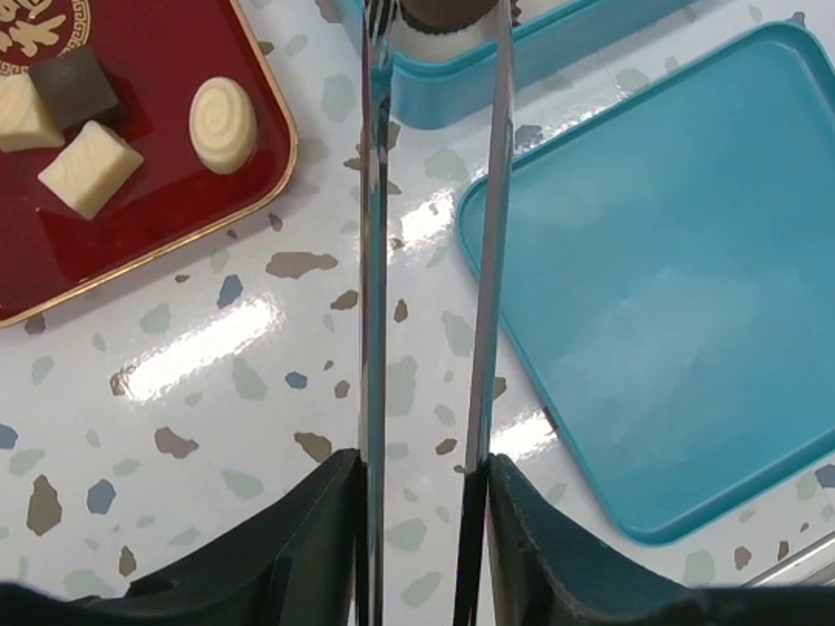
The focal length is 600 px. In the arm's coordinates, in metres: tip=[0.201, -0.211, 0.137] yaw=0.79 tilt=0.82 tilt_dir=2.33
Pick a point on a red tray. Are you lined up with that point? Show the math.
Red tray: at (23, 252)
Going straight down, the gripper lands at: (424, 414)
Error right in the image ≈ -0.174 m
Error up in the image ≈ 0.071 m
Image right, in the arm's axes = (cos(yaw), sin(yaw)) = (cos(0.79), sin(0.79)) = (0.704, 0.710)
Image up, in the arm's axes = (-sin(yaw), cos(yaw)) = (-0.710, 0.704)
Move = error right × image right + error up × image up = -0.174 × (0.704, 0.710) + 0.071 × (-0.710, 0.704) = (-0.173, -0.074) m
New position = tip + move = (0.201, -0.211) + (-0.173, -0.074) = (0.028, -0.285) m
Length of the move = √((-0.173)² + (-0.074)²) = 0.188 m
Lined up (within 0.02 m)? 0.188 ≥ 0.02, so no
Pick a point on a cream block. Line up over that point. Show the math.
Cream block: at (96, 166)
Going straight down, the gripper lands at: (424, 414)
Error right in the image ≈ -0.135 m
Error up in the image ≈ 0.103 m
Image right, in the arm's axes = (cos(yaw), sin(yaw)) = (cos(0.79), sin(0.79)) = (0.704, 0.710)
Image up, in the arm's axes = (-sin(yaw), cos(yaw)) = (-0.710, 0.704)
Move = error right × image right + error up × image up = -0.135 × (0.704, 0.710) + 0.103 × (-0.710, 0.704) = (-0.168, -0.023) m
New position = tip + move = (0.201, -0.211) + (-0.168, -0.023) = (0.033, -0.234) m
Length of the move = √((-0.168)² + (-0.023)²) = 0.170 m
Lined up to begin with (within 0.02 m)? 0.170 ≥ 0.02, so no
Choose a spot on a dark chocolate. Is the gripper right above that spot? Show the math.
Dark chocolate: at (76, 90)
Going straight down, the gripper lands at: (424, 414)
Error right in the image ≈ -0.140 m
Error up in the image ≈ 0.133 m
Image right, in the arm's axes = (cos(yaw), sin(yaw)) = (cos(0.79), sin(0.79)) = (0.704, 0.710)
Image up, in the arm's axes = (-sin(yaw), cos(yaw)) = (-0.710, 0.704)
Move = error right × image right + error up × image up = -0.140 × (0.704, 0.710) + 0.133 × (-0.710, 0.704) = (-0.193, -0.006) m
New position = tip + move = (0.201, -0.211) + (-0.193, -0.006) = (0.008, -0.217) m
Length of the move = √((-0.193)² + (-0.006)²) = 0.193 m
Lined up (within 0.02 m)? 0.193 ≥ 0.02, so no
